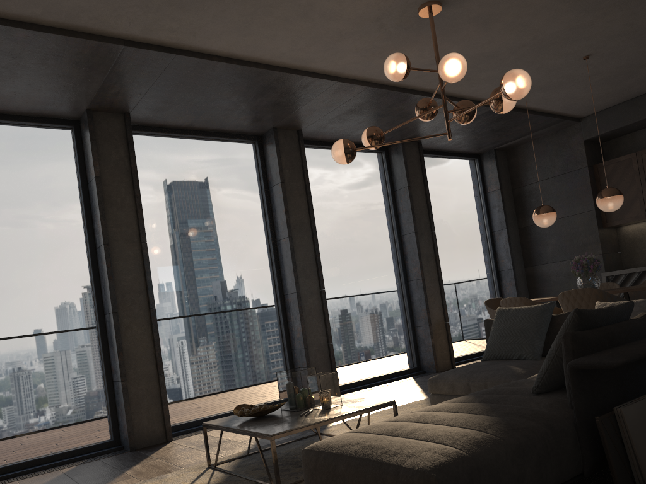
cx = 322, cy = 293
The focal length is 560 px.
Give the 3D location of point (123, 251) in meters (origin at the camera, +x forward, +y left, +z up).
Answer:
(4.96, 1.78, 0.37)

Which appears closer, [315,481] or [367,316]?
[315,481]

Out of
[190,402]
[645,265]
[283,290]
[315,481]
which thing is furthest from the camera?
[645,265]

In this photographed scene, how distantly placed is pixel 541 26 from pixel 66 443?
5.34m

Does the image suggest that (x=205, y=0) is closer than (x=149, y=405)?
Yes

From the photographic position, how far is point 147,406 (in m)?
4.92

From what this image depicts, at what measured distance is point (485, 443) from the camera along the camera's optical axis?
2.14 m

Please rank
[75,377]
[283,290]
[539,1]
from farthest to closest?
[283,290] > [75,377] > [539,1]

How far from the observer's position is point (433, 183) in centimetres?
784

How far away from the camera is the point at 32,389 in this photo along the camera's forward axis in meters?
4.65

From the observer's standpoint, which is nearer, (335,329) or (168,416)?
(168,416)

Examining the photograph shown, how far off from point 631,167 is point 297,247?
4.54 metres

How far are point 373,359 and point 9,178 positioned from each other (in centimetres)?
429

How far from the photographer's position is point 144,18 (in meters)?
3.73

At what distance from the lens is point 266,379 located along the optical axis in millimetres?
5941

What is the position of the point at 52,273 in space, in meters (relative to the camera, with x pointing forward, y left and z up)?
(4.84, 2.35, 0.17)

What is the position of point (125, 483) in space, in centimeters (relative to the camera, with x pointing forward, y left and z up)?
(370, 131, -127)

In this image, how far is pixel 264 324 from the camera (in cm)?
600

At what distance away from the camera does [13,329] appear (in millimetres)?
4623

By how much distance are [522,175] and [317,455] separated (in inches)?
276

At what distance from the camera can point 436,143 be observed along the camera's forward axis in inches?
296

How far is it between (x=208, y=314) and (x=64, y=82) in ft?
7.96

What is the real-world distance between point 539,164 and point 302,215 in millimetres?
3991
